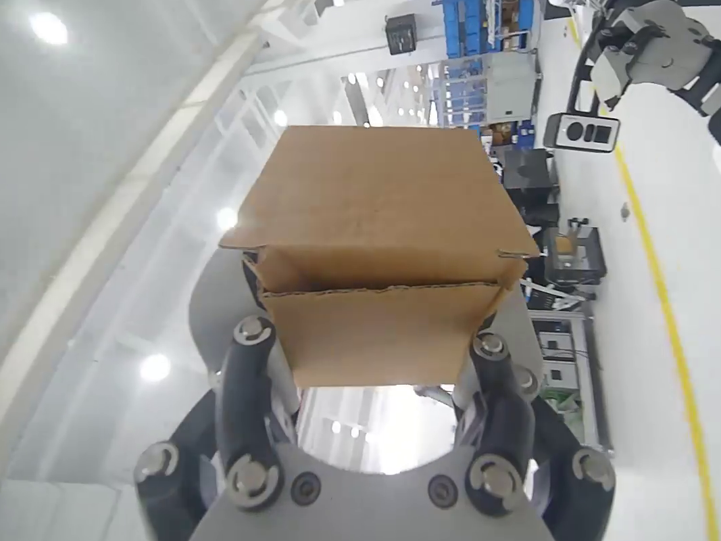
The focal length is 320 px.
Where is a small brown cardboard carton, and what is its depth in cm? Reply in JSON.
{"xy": [383, 243], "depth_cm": 8.4}
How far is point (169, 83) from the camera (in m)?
5.121
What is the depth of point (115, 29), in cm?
426.6
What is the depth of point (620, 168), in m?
2.386
